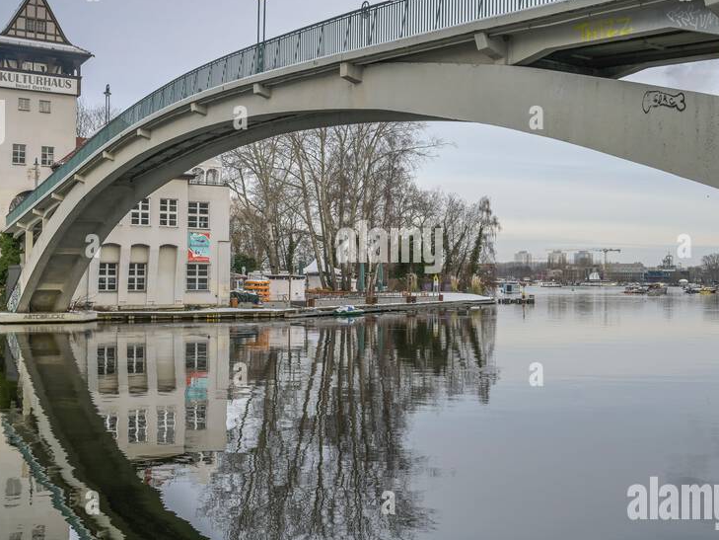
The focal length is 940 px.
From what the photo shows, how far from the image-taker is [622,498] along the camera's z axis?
31.4ft

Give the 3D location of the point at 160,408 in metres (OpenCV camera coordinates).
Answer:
(-3.40, 2.36, 16.08)

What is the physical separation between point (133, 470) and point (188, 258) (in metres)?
36.2

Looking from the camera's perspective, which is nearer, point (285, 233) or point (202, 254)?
point (202, 254)

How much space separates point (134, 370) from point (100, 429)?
27.0ft

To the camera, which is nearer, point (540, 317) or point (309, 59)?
point (309, 59)

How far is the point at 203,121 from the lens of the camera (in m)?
25.2

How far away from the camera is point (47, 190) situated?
35730mm

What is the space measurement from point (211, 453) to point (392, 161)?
46099 millimetres

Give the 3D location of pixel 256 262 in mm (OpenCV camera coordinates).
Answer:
(-7921, -599, 72955)

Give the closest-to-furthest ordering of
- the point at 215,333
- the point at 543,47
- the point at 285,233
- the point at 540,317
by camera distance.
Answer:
the point at 543,47
the point at 215,333
the point at 540,317
the point at 285,233

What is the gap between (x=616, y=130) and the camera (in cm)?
1234

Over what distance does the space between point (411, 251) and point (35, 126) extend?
34.0m

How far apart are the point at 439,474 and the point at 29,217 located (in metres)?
32.7

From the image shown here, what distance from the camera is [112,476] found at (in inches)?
431

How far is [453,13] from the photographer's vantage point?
16101 millimetres

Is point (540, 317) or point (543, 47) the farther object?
point (540, 317)

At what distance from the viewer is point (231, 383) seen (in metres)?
19.6

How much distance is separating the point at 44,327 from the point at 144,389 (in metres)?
21.3

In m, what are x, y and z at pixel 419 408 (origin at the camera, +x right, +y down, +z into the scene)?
(1.04, 2.39, 16.14)

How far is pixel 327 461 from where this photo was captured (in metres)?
11.5

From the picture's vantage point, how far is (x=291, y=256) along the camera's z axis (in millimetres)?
66420

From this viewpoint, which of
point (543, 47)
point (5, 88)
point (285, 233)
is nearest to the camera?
point (543, 47)
